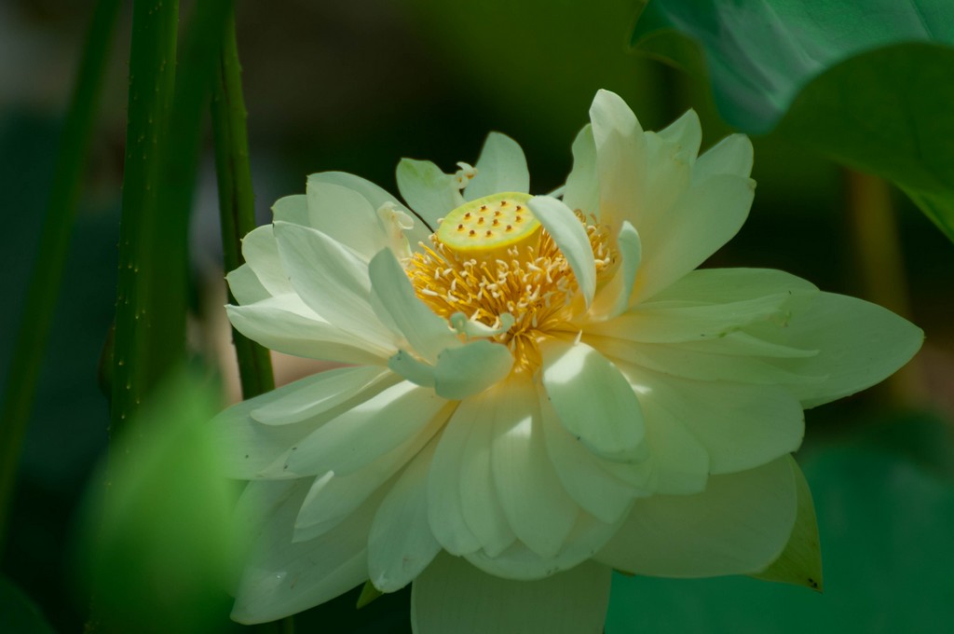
Camera-to-yellow seed pod range?
A: 9.6cm
B: 25.9cm
C: 15.8cm
D: 42.4cm
D
Taking depth into account, what's the distance between the flower center located at (503, 273) and the yellow seed pod located at (490, 226)?
1.5cm
I'm wondering whether the flower center is less wide than 2.2cm.
A: No
B: Yes
A
How wide is the green stem located at (235, 197) where the fingers would close on it?
0.8cm
depth check: the flower center vs the curved petal located at (710, 527), which is farther
A: the flower center
B: the curved petal
A
